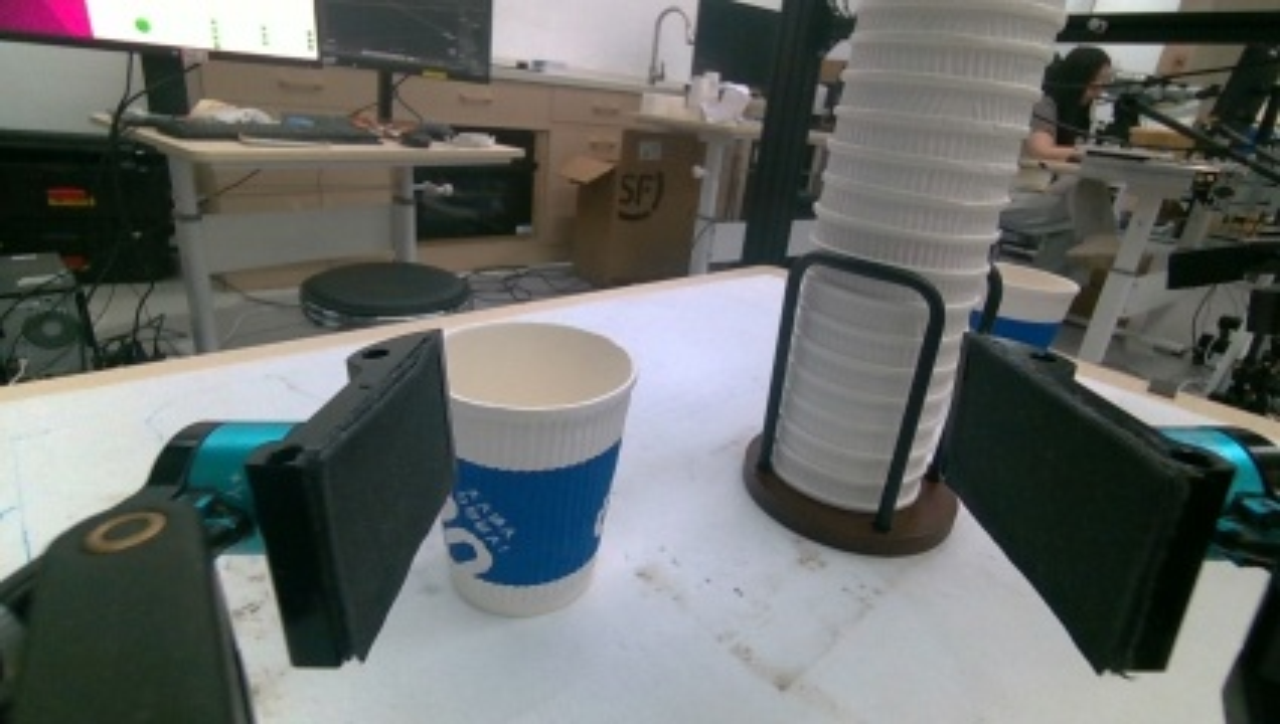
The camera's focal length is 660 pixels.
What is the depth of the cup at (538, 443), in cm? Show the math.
Real span ≈ 10.9 cm
Edges: (533, 614), (542, 325)
Span in pixels = √((542 − 533)² + (614 − 325)²) = 289 px
Distance from the camera = focal length × real span / span in pixels = 660 × 10.9 / 289 = 24.9 cm
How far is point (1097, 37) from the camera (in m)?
1.02
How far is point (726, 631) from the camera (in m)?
0.25
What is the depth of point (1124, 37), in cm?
99.2
